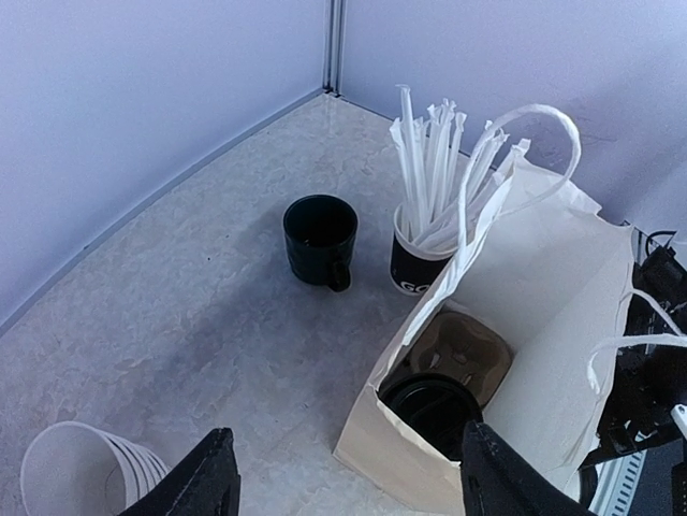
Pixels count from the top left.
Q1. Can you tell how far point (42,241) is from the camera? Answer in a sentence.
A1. Point (42,241) has a depth from the camera of 44.5 cm.

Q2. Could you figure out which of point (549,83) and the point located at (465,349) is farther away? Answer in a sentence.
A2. Of the two, point (549,83) and the point located at (465,349), the farther is point (549,83).

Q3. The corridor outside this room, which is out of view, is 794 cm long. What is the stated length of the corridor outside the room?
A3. 794 cm

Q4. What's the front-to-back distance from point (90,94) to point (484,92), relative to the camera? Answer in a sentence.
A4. The extra depth of point (484,92) over point (90,94) is 26.0 cm.

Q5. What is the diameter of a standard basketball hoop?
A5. A standard basketball hoop has an inside diameter of about 46 centimetres (18 inches).

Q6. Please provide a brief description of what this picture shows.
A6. The picture shows a tabletop beside partition panels, holding a mug, a cup of wrapped straws, an open paper bag with containers inside, and a stack of cups, with gripper fingers at the lower edge.

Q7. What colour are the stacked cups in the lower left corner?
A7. The stacked cups are white.

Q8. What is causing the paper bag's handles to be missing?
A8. The handles are not missing; the paper bag has twisted cord handles attached.

